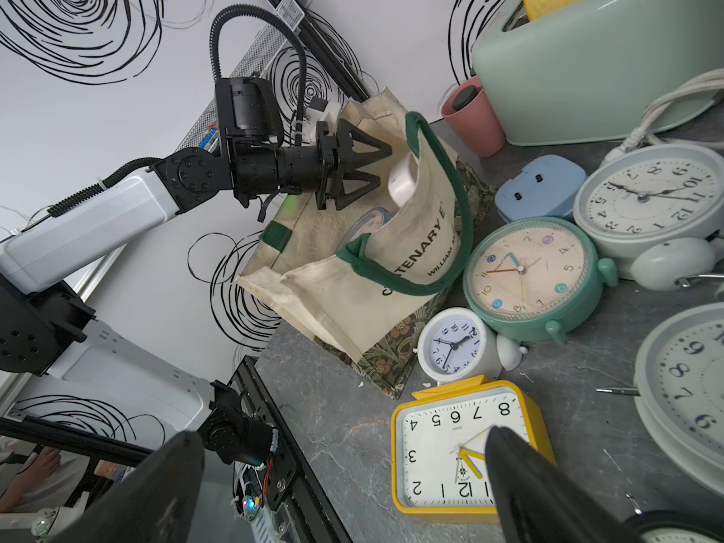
Who is nearer to the camera, the green handles at <463, 205> or point <624, 431>? Answer in a sentence. Point <624, 431> is nearer the lens.
In terms of distance from the camera, does point <559, 335> exceed point <220, 132>? Reply YES or NO. NO
What's the depth of the canvas bag at <355, 300> in this frame? Tell me briefly. 0.332 metres.
What depth would a depth sensor at the camera report for point <457, 204>? Tell me briefly. Close to 0.358 metres.
Give me the depth of point <304, 389>. Tell me briefly. Depth: 0.561 metres.
Guess how far point <194, 495> is from the lens. Answer in a sentence. The camera is 0.087 metres from point <194, 495>.
what is distance of point <645, 110> to the camera
Tell me briefly. Approximately 0.318 metres.
